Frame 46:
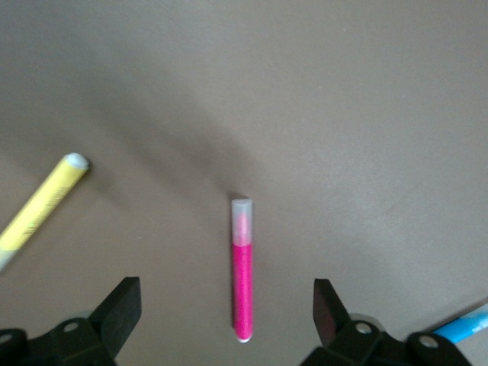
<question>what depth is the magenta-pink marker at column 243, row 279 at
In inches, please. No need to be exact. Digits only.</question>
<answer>10</answer>
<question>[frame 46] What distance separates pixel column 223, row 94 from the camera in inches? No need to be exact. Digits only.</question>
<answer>8</answer>
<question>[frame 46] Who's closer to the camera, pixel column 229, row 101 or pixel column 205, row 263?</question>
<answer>pixel column 229, row 101</answer>
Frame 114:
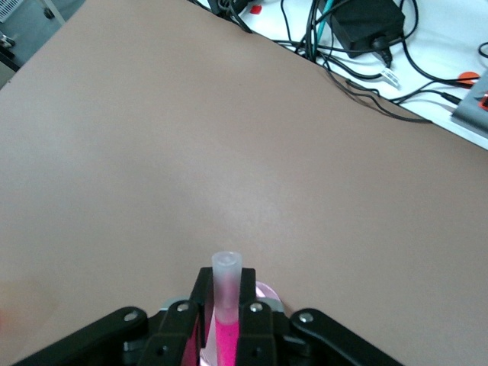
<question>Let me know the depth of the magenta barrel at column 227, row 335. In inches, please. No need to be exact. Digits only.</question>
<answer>6</answer>
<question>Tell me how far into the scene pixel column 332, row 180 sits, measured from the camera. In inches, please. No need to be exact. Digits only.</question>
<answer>15</answer>
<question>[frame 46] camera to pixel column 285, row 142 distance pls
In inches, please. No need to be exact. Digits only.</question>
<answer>9</answer>
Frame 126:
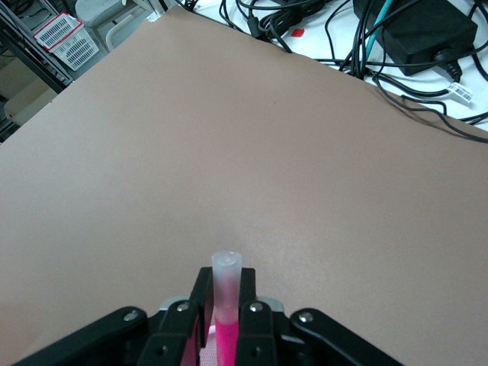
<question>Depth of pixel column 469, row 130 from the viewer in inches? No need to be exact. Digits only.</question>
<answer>12</answer>
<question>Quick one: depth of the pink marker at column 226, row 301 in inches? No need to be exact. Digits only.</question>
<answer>6</answer>
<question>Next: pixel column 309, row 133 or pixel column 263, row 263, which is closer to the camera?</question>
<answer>pixel column 263, row 263</answer>
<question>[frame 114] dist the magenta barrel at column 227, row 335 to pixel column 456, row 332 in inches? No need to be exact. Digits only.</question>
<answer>11</answer>
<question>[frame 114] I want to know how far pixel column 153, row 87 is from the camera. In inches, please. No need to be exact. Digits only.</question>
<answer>20</answer>
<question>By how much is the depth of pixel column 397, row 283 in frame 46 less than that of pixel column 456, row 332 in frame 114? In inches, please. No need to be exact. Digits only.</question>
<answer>2</answer>
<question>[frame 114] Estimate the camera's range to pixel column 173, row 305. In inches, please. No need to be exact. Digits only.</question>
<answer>5</answer>
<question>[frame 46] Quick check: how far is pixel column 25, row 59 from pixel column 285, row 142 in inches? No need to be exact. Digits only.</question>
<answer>7</answer>
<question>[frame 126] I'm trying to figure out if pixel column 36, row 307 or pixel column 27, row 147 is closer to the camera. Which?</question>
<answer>pixel column 36, row 307</answer>
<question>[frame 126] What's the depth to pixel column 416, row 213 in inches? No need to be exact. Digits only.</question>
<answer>11</answer>
